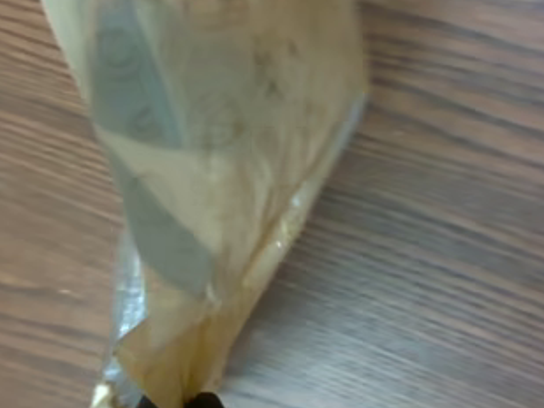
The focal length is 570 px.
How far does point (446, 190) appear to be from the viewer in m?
0.205

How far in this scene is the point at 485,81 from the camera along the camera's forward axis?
19.1cm

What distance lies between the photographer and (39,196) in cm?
25.0

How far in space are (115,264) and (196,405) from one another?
17.7cm

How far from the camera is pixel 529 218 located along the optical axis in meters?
0.201

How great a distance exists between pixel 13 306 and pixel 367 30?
21.2cm

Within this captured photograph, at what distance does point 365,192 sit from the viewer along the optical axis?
0.695 feet

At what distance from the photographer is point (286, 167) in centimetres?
21.6

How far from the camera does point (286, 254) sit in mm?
228

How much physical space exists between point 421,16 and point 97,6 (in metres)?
0.117

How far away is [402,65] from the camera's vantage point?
0.641ft

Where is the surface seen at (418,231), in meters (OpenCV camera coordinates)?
(0.051, 0.010, 0.212)

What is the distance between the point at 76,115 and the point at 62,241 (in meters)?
0.062

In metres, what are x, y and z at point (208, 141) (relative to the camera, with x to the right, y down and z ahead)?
(-0.025, -0.024, 0.220)

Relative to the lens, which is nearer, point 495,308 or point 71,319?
point 495,308

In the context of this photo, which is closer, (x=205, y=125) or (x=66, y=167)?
(x=205, y=125)

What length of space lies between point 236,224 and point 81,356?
0.114m

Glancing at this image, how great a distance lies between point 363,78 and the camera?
0.199 m

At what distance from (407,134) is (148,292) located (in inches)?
4.99

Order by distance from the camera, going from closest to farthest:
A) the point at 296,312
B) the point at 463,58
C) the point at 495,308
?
the point at 463,58 → the point at 495,308 → the point at 296,312

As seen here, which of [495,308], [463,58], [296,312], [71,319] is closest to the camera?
[463,58]

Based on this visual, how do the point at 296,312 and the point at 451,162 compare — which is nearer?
the point at 451,162

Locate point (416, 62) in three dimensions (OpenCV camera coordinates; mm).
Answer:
(46, -46, 194)
